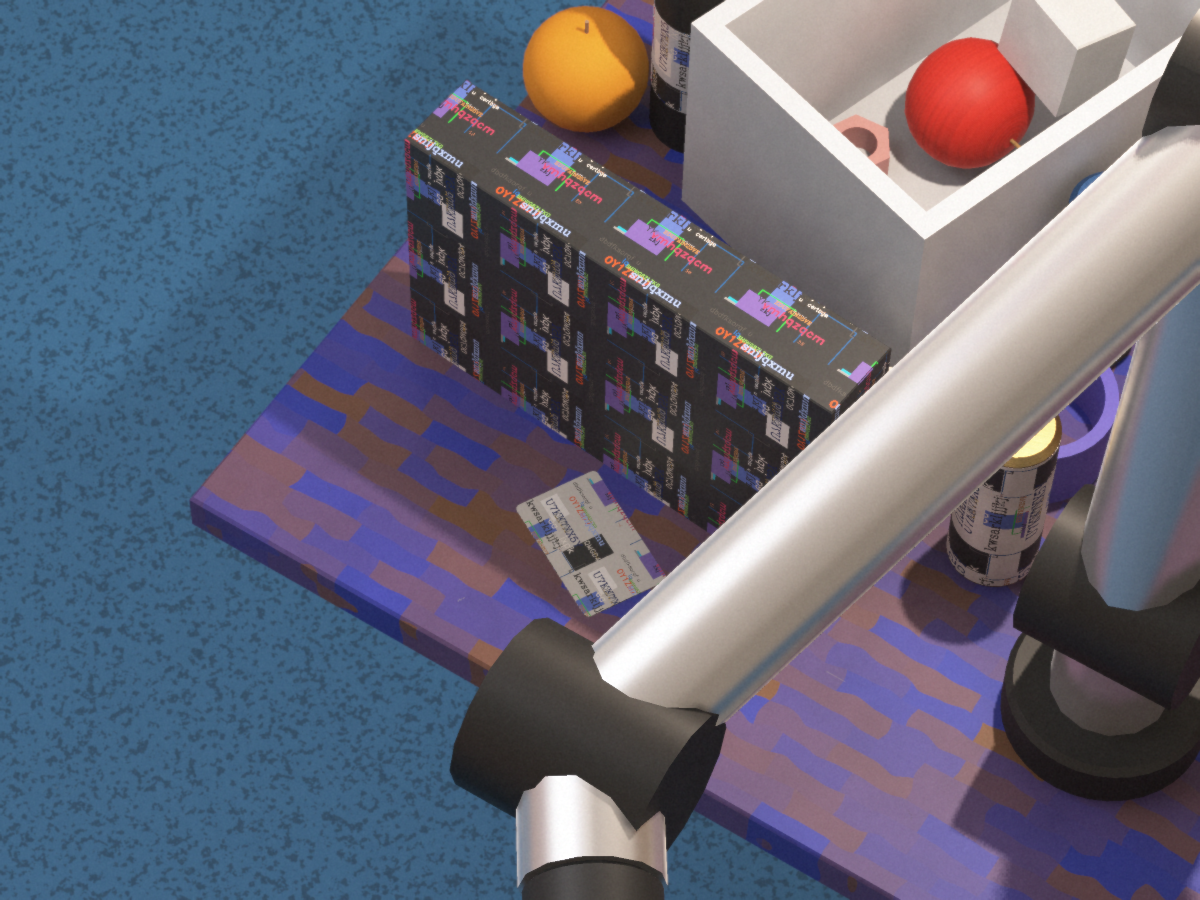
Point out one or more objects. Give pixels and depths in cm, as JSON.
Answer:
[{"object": "box", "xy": [617, 313], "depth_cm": 225.2}]

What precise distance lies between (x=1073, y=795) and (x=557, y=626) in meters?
0.480

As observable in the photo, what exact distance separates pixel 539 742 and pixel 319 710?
1478 millimetres

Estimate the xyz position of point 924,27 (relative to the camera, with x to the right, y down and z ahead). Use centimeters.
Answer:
(20.1, -26.2, 252.5)

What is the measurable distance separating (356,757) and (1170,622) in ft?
4.146

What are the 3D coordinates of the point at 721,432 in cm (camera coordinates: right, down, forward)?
(6.8, -1.0, 226.8)

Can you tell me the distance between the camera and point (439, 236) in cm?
232.4

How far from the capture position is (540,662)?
1.868 m

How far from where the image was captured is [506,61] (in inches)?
145.28

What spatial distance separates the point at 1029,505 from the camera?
227.2 centimetres

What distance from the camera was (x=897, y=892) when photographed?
223.5cm

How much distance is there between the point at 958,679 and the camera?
7.580ft

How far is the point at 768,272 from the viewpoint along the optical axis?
222.6 centimetres

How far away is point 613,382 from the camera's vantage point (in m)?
2.310

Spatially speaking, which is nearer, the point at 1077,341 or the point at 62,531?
the point at 1077,341

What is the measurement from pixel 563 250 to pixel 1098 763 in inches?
16.07

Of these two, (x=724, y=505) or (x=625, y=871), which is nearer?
(x=625, y=871)

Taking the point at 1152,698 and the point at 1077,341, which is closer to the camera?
the point at 1077,341
